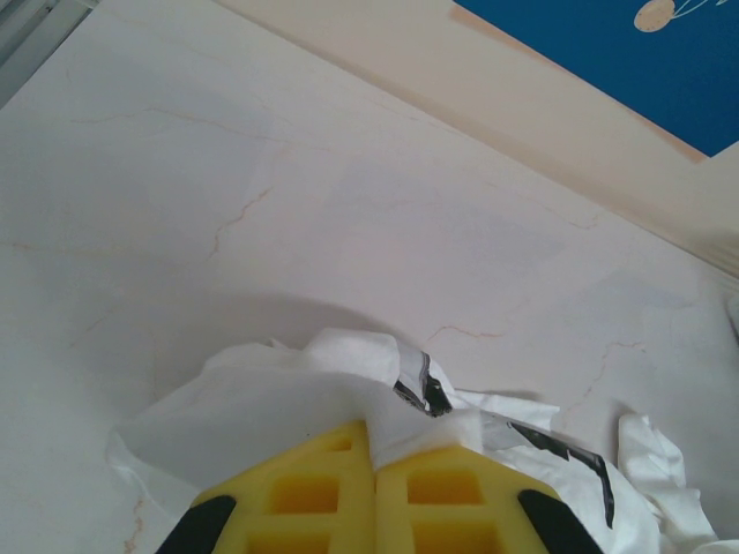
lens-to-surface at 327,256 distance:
16.2 inches
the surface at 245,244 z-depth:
15.0 inches
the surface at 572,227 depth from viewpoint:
23.9 inches
